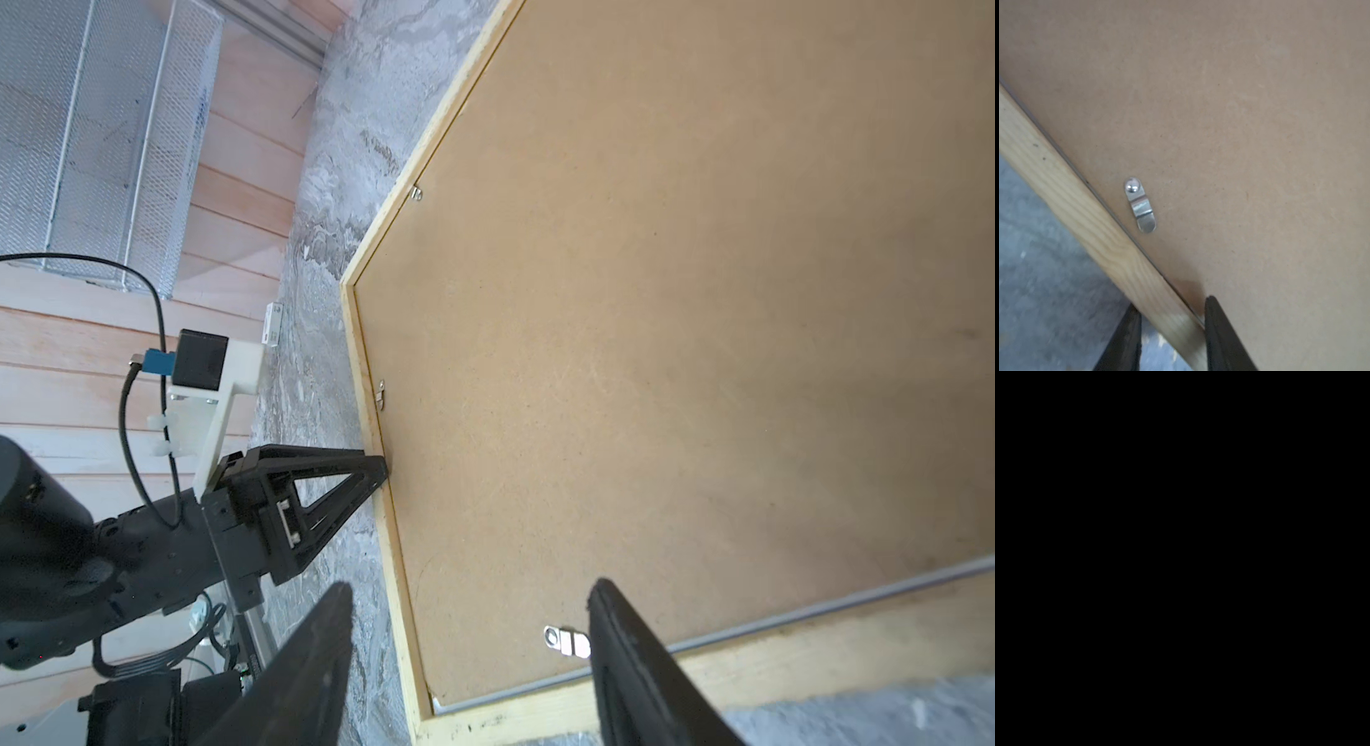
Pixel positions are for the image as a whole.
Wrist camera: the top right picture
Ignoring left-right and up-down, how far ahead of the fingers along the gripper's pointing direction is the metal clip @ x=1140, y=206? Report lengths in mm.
approximately 21 mm

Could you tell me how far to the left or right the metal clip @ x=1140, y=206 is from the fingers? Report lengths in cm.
left: 1.3 cm

